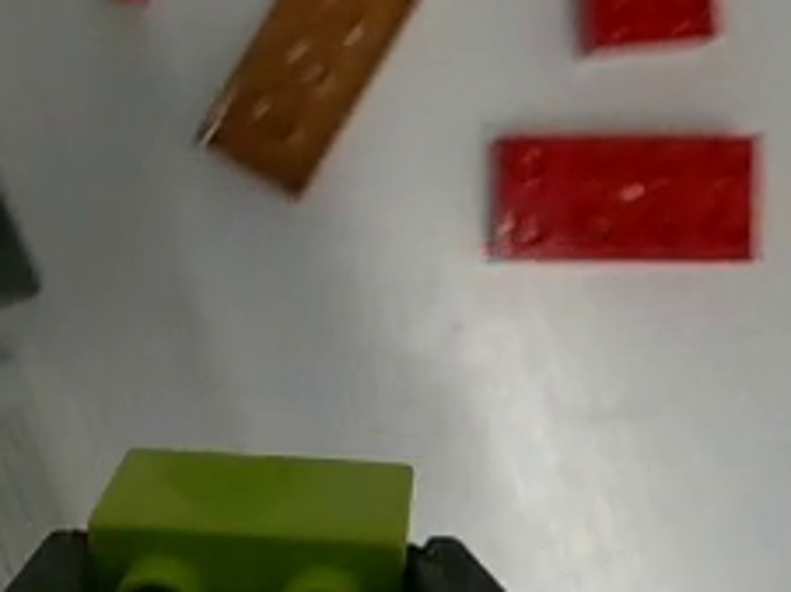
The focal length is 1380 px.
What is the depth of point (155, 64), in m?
0.36
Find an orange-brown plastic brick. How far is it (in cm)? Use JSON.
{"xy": [337, 19], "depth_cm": 35.0}
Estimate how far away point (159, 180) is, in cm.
36.2
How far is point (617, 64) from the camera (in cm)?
35.3
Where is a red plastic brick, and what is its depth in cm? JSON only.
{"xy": [579, 197], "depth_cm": 33.8}
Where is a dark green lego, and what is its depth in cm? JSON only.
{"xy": [250, 572], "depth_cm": 13.5}
